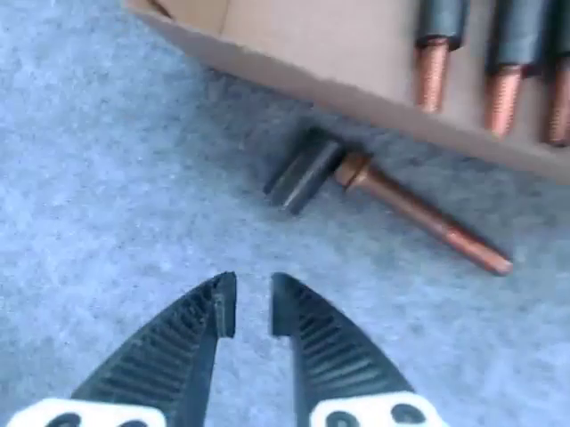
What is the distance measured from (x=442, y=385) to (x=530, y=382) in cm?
3.3

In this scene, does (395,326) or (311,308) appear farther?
(395,326)

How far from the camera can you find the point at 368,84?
171 millimetres

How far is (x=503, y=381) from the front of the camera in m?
0.159

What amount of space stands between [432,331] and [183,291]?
11.2 cm

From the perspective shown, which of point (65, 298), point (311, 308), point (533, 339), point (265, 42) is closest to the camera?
point (311, 308)

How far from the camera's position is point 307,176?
0.172 m

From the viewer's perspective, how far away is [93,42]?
0.215 m

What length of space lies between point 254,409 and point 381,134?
134mm

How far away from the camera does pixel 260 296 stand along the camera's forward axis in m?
0.184

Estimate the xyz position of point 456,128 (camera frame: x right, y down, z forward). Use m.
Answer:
(0.050, -0.023, 0.116)

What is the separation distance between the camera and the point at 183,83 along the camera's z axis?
0.655ft

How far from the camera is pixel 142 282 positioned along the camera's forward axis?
200 mm

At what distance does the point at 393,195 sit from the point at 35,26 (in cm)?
21.2

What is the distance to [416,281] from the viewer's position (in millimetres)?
167

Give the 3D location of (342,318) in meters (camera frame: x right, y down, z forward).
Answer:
(0.016, 0.029, 0.105)

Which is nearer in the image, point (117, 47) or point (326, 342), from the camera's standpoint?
point (326, 342)

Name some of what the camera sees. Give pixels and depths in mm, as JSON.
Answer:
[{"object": "cardboard box", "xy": [268, 68], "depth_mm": 138}, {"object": "copper bolt", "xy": [419, 214], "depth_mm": 159}]
